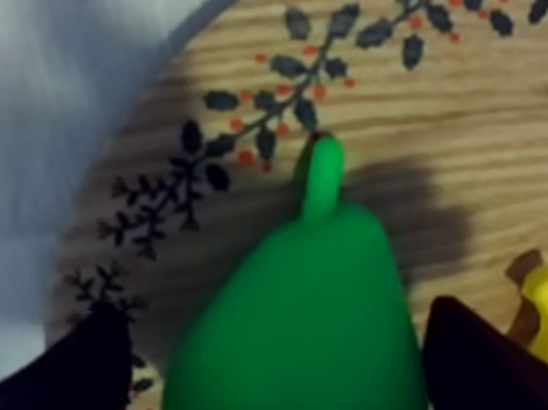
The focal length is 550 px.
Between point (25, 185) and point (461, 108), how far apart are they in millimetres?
117

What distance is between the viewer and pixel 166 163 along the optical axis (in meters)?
0.128

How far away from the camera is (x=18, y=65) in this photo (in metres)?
0.123

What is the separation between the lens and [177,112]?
12.2cm

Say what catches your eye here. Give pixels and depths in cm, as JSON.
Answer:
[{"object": "pear", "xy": [292, 360], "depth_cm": 10.9}]

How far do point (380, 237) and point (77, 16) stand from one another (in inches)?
3.55

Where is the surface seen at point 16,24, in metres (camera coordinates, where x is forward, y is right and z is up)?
(0.118, -0.064, 0.045)

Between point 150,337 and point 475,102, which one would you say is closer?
point 475,102

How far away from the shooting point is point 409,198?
0.468 feet

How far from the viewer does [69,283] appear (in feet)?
0.462

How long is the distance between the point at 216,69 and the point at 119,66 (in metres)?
0.026

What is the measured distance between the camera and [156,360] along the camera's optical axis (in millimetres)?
159

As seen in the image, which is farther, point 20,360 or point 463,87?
point 20,360

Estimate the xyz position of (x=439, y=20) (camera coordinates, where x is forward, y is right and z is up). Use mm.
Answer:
(117, 38, 43)

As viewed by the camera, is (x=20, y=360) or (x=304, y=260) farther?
(x=20, y=360)

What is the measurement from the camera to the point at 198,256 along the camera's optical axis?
0.143m

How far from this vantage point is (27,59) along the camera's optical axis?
0.123 meters

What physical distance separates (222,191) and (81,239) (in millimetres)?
39
